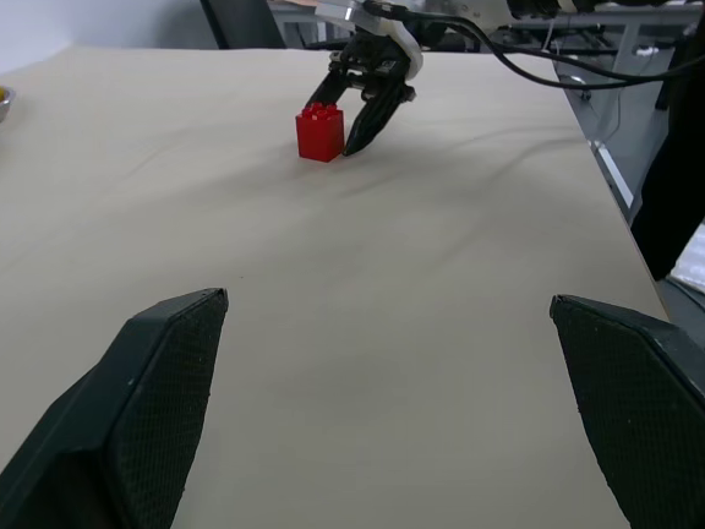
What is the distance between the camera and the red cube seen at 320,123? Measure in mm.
Around 413mm.
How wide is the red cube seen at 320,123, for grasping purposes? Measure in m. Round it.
Around 0.04m, I'd say.
